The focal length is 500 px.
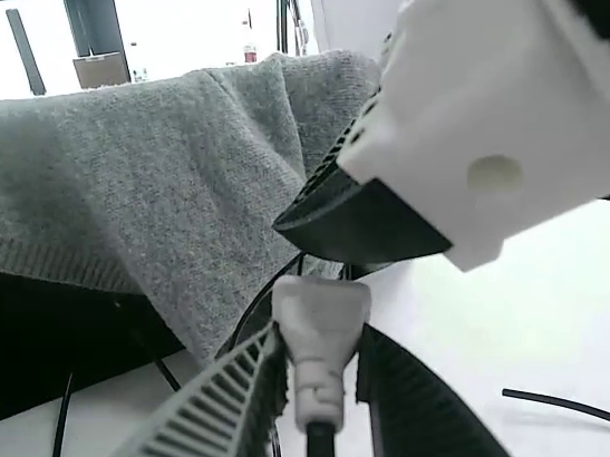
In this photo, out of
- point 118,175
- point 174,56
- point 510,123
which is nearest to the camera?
point 510,123

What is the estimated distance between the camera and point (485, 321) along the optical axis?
1.463 ft

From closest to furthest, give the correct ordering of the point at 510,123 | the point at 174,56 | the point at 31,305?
the point at 510,123
the point at 31,305
the point at 174,56

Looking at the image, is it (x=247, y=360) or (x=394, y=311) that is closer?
(x=247, y=360)

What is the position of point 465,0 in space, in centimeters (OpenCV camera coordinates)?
(2.8, -4.0, 8.9)

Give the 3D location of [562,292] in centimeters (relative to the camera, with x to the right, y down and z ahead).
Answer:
(24.3, 6.0, 46.5)

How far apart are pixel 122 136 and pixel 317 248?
282 mm

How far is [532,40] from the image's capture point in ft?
0.278

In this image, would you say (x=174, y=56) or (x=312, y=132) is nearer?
(x=312, y=132)

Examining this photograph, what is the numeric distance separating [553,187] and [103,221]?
340 millimetres

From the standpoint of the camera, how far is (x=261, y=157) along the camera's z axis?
0.376m

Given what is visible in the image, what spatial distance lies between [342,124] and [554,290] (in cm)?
25.8

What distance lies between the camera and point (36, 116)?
36.3 centimetres

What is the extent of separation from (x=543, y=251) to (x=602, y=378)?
0.780 ft

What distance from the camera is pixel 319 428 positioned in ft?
0.348

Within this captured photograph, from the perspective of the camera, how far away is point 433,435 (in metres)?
0.087

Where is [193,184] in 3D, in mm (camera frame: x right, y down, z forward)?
(-83, -33, 379)

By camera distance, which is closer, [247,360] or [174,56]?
[247,360]

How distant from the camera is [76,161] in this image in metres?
0.369

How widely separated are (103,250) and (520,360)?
0.348 metres

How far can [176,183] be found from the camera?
37.9cm

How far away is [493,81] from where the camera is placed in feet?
0.294

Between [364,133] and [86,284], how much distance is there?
40.3 centimetres
